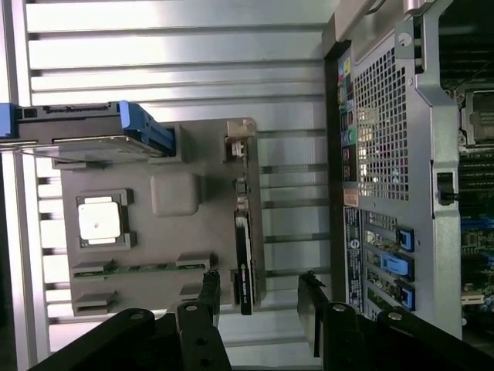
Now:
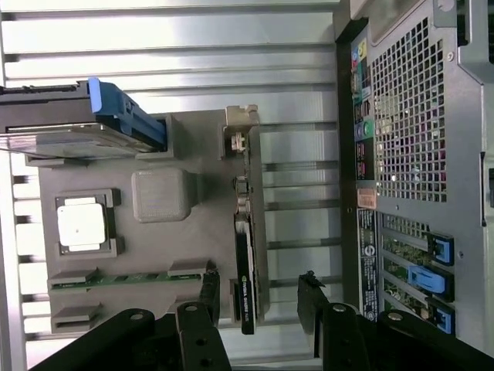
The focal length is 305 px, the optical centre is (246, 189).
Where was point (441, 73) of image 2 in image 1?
[404, 94]
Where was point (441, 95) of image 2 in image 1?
[404, 112]
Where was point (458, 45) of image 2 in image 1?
[415, 73]
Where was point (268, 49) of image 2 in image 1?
[264, 64]
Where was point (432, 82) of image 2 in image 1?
[398, 101]
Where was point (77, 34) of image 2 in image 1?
[95, 51]
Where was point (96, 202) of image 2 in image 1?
[112, 200]
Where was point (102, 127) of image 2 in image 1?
[127, 138]
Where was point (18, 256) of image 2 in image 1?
[42, 249]
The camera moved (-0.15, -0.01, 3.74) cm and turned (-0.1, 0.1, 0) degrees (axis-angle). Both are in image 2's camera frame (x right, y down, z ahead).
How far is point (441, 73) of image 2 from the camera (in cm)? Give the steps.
Match in image 1: (404, 94)
Lens distortion: small
Corrected for the turn = (404, 94) rotated by (0.1, -0.1, 0) degrees = (403, 94)
Shift in x = 403 - 441 = -38 px
Pixels from centre = 403 - 246 = 157 px
Depth = (focal length * move right - pixels from centre * move ahead) / shift = (305 * (-0.15) - 157 * 3.74) / (-38) = (-45.75 - 587.18) / (-38) = -632.93 / (-38) = 16.7 cm
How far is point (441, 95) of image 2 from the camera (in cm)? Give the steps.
Match in image 1: (404, 112)
Lens distortion: small
Corrected for the turn = (404, 112) rotated by (0.1, -0.1, 0) degrees = (403, 112)
Shift in x = 403 - 441 = -38 px
Pixels from centre = 403 - 246 = 157 px
Depth = (focal length * move right - pixels from centre * move ahead) / shift = (305 * (-0.15) - 157 * 3.74) / (-38) = (-45.75 - 587.18) / (-38) = -632.93 / (-38) = 16.7 cm
